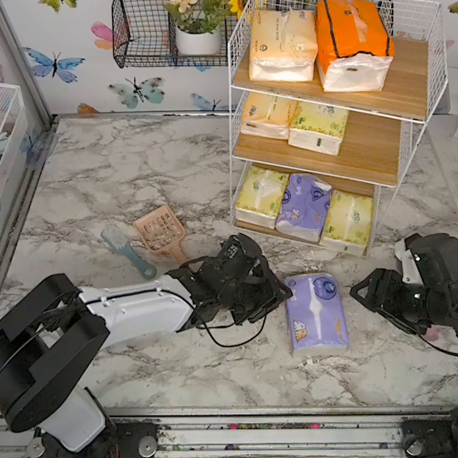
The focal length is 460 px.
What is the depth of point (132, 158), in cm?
115.1
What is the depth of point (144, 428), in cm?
76.9
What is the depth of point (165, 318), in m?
0.589
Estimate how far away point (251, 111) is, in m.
0.838
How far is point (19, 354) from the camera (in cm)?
43.0
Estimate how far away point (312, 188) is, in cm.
102.0
